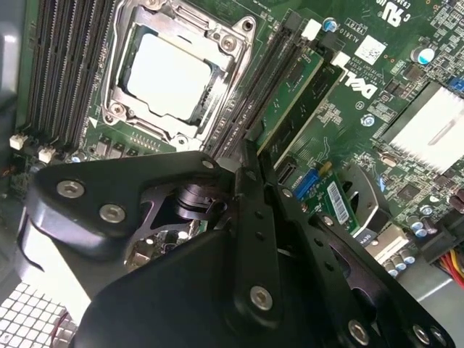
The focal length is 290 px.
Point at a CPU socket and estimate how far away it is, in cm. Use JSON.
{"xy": [179, 61], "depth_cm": 16.5}
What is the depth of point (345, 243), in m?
0.111
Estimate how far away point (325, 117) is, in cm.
18.2
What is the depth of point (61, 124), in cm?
19.8
